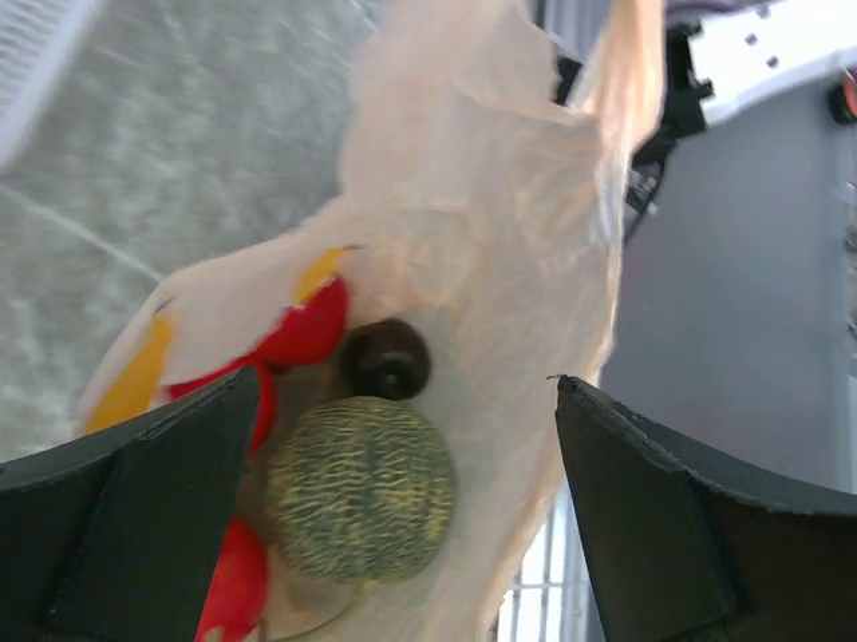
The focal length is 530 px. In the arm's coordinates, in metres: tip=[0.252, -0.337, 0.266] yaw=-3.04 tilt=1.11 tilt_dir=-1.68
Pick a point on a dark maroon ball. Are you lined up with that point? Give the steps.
Dark maroon ball: pixel (386, 359)
Spot straight below the gripper: (285, 407)
Offset right in the picture ≈ 0.058 m
Offset up in the picture ≈ 0.033 m
Picture right, in the arm's axes = (cos(yaw), sin(yaw)) = (cos(-3.04), sin(-3.04)) = (-0.995, -0.101)
Picture up, in the arm's axes = (-sin(yaw), cos(yaw)) = (0.101, -0.995)
Move = offset right * picture right + offset up * picture up = 0.058 * (-0.995, -0.101) + 0.033 * (0.101, -0.995) = (-0.054, -0.039) m
New position = tip + move = (0.252, -0.337) + (-0.054, -0.039) = (0.198, -0.376) m
Distance to move = sqrt((-0.054)^2 + (-0.039)^2) = 0.067 m
Lined up (within 0.02 m)? 0.067 >= 0.02, so no
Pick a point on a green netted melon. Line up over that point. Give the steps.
Green netted melon: pixel (358, 488)
Spot straight below the gripper: (285, 407)
Offset right in the picture ≈ 0.026 m
Offset up in the picture ≈ -0.044 m
Picture right, in the arm's axes = (cos(yaw), sin(yaw)) = (cos(-3.04), sin(-3.04)) = (-0.995, -0.101)
Picture up, in the arm's axes = (-sin(yaw), cos(yaw)) = (0.101, -0.995)
Move = offset right * picture right + offset up * picture up = 0.026 * (-0.995, -0.101) + (-0.044) * (0.101, -0.995) = (-0.030, 0.041) m
New position = tip + move = (0.252, -0.337) + (-0.030, 0.041) = (0.222, -0.296) m
Distance to move = sqrt((-0.030)^2 + 0.041^2) = 0.051 m
Lined up already (within 0.02 m)? 0.051 >= 0.02, so no
